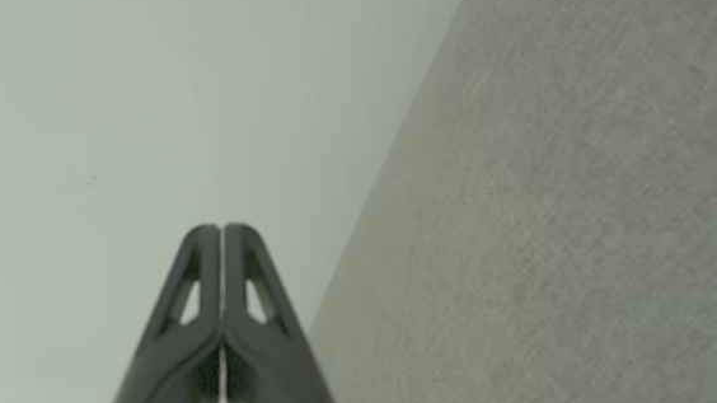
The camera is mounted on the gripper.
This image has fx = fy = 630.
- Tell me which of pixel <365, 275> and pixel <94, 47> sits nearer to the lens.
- pixel <365, 275>
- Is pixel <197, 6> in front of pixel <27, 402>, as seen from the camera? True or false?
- true
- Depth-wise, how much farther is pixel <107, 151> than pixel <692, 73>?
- 444 mm
